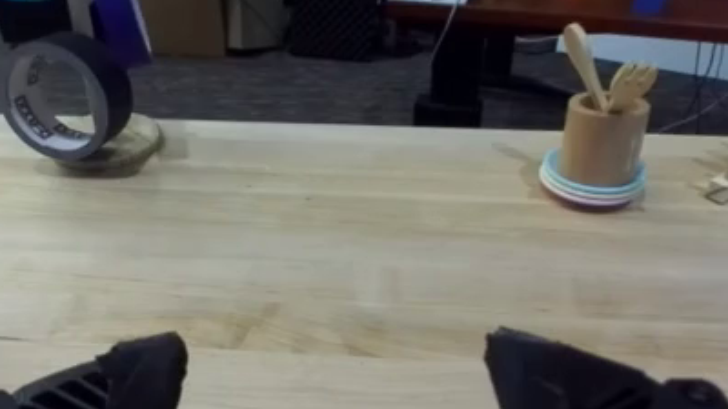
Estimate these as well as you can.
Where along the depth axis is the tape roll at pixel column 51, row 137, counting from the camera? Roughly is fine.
The tape roll at pixel column 51, row 137 is at a depth of 0.56 m.
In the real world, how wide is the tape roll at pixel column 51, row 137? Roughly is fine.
The tape roll at pixel column 51, row 137 is roughly 0.10 m across.
